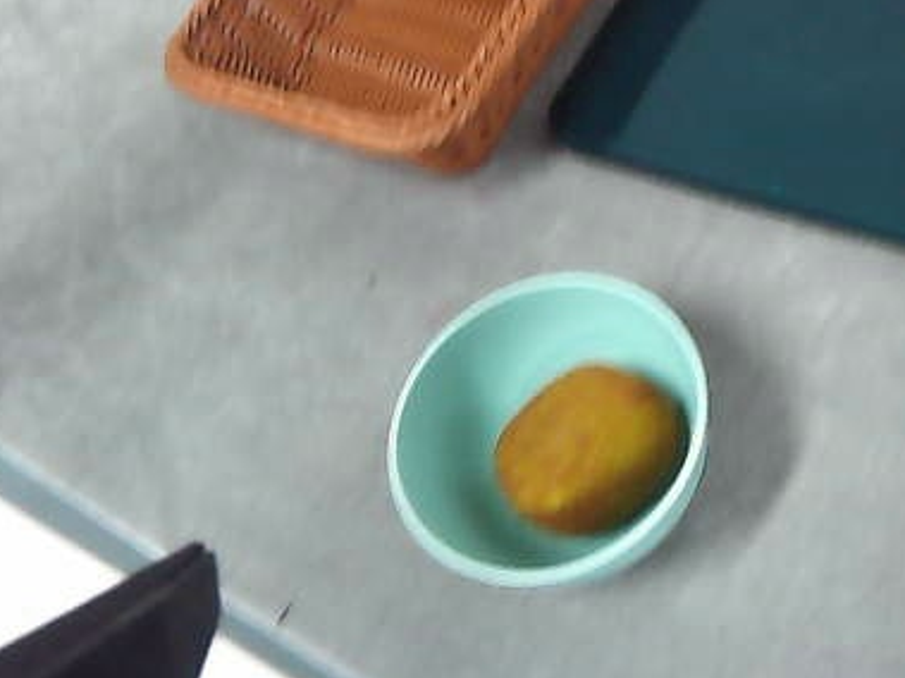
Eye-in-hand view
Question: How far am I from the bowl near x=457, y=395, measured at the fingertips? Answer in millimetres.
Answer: 323

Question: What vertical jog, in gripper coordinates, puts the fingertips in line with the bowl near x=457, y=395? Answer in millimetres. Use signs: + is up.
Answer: -117

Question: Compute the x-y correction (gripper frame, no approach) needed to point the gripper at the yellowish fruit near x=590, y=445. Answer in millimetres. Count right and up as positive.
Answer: [-9, -115]

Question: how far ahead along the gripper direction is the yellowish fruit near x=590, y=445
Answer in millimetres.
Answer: 247

